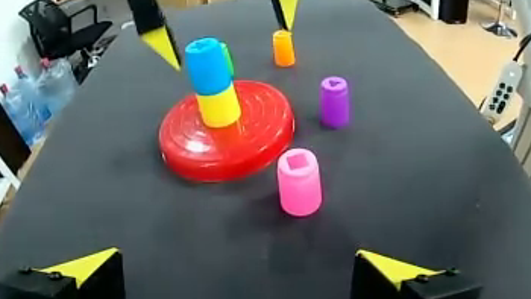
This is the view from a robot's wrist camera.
<question>For my lab report, what is the width of the pink cylinder located at 301,188 (mm)? Leave out the unit.</question>
<answer>36</answer>
<question>If you stretched a string from the pink cylinder located at 301,188 straight to the purple cylinder located at 334,90, how long would it be (mm)? Leave out the unit.</question>
<answer>136</answer>
<question>Which is farther away in this picture, the purple cylinder located at 334,90 or the pink cylinder located at 301,188?</question>
<answer>purple cylinder</answer>
